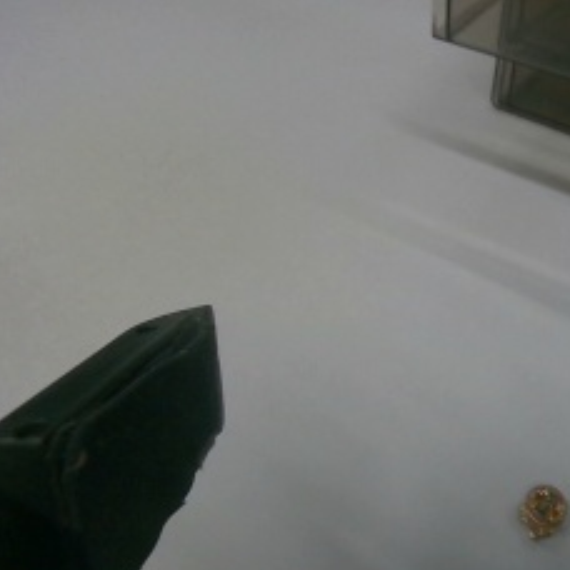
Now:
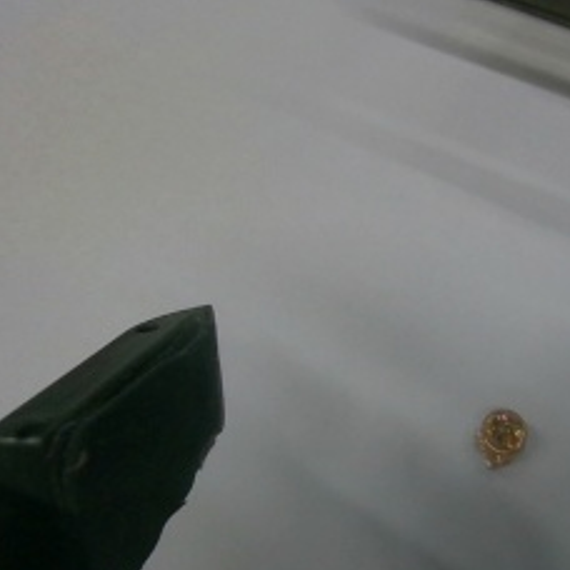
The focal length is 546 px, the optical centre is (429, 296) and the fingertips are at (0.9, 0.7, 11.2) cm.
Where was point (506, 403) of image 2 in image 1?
[547, 480]
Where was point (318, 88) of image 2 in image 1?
[364, 189]
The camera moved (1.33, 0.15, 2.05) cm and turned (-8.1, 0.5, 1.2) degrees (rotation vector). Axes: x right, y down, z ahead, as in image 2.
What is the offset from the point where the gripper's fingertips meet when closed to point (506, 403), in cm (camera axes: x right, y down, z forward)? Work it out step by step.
In image 1: (547, 480)
Lens distortion: small
Without the rotation = (547, 480) rotated by (8.1, -0.5, -1.2) degrees = (541, 395)
Parallax in x = 541 − 506 = 35 px
Pixels from centre = 541 − 429 = 112 px
Depth = (focal length × move right − pixels from centre × move ahead) / parallax = (546 × 1.33 − 112 × 2.05) / 35 = (726.18 − 229.6) / 35 = 496.58 / 35 = 14.2 cm
Right of the camera = (x − centre x) × depth / focal length = (506 − 429) × 14.2 / 546 = 2.0 cm
Down from the camera = (y − centre y) × depth / focal length = (403 − 296) × 14.2 / 546 = 2.8 cm
From the fingertips = (right, down, depth) − fingertips = (2.0, 2.8, 14.2) − (0.9, 0.7, 11.2) = (1.1, 2.1, 3.0) cm
Between the fingers? no
